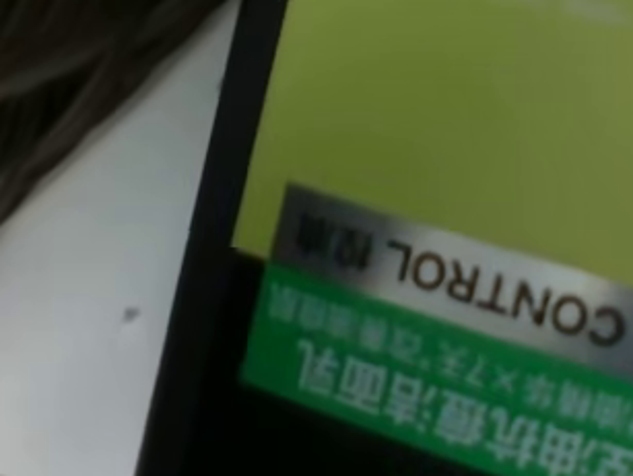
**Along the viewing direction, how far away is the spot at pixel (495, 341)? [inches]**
4.2 in

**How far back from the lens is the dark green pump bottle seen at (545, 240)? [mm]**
103 mm

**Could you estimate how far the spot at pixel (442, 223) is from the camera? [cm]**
10.6 cm

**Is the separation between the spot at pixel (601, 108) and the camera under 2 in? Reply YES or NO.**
NO

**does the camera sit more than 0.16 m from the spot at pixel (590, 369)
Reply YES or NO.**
NO

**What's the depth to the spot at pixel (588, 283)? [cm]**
10.3 cm

